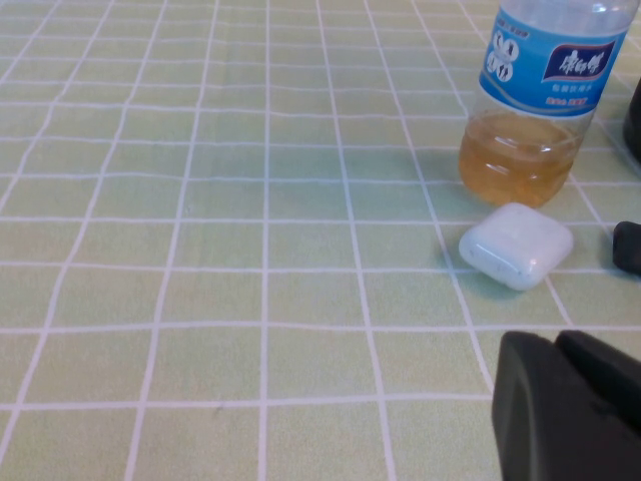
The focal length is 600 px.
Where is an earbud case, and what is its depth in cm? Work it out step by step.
Location: (515, 246)
Opposite edges: (479, 223), (555, 267)
Apparent size = √((555 − 479)² + (267 − 223)²) = 88 px
Real size ≈ 4.1 cm
Distance from the camera = focal length × real size ÷ apparent size = 600 × 4.1 ÷ 88 = 28.0 cm
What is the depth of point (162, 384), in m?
0.25
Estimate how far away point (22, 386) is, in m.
0.24
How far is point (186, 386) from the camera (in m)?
0.25
